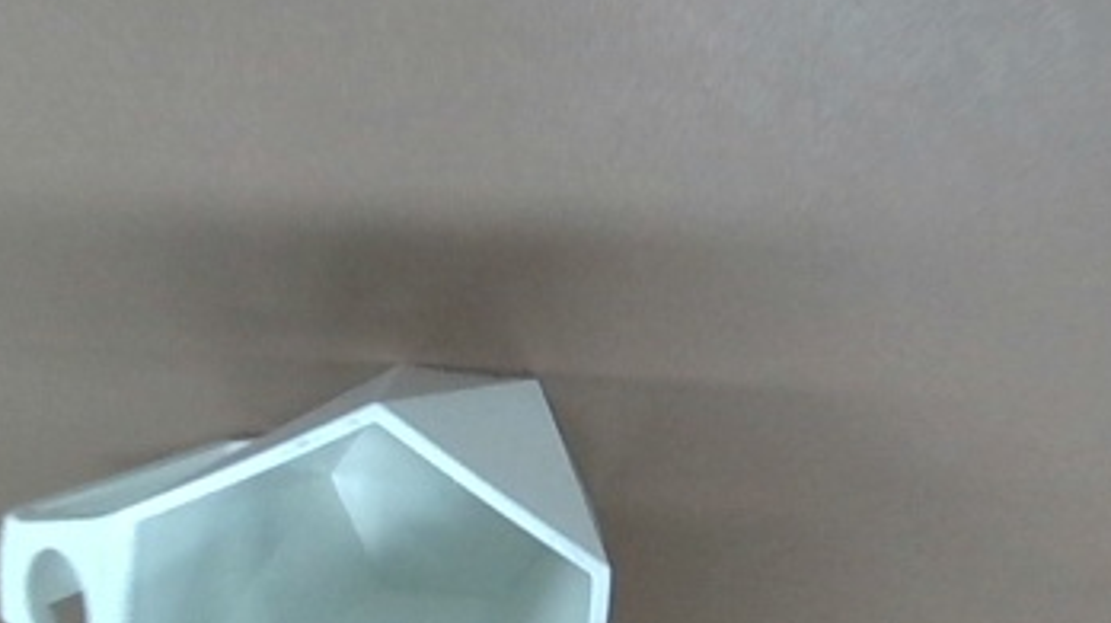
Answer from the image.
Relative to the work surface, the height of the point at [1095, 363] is 0 inches.
